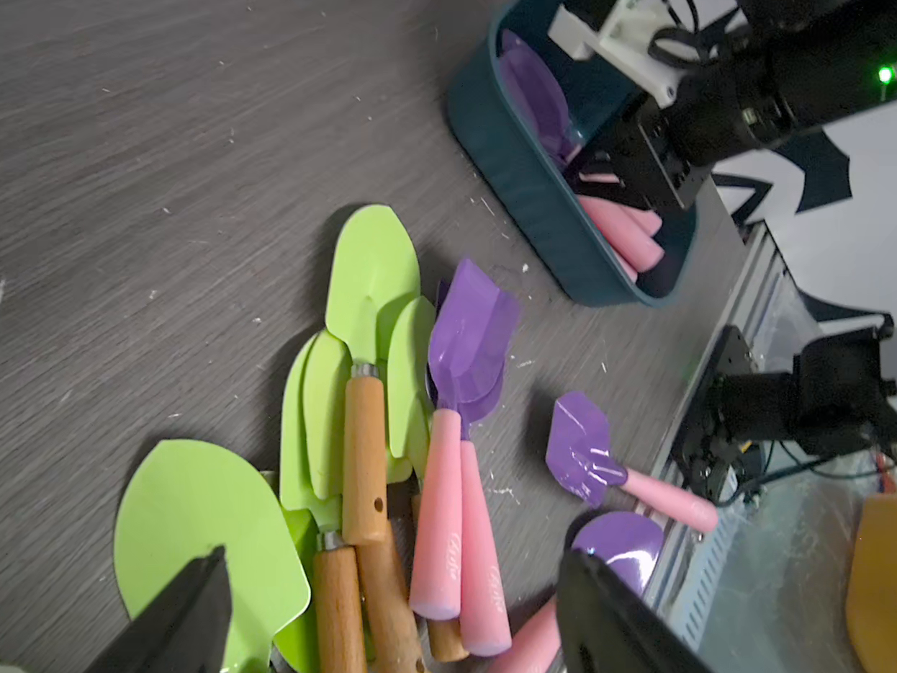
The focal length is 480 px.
1. To be placed on the dark teal storage box at (499, 143), does the pink handle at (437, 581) have to go down or up in the frame?
up
2. OK, so which way does the pink handle need to be slid to line up with the gripper, left or right in this view?
left
3. What depth direction, closer to the camera or farther from it, takes the dark teal storage box at (499, 143) to the pink handle?
closer
4. How should the gripper move laterally to line up with the dark teal storage box at (499, 143): to the right or to the left?
right
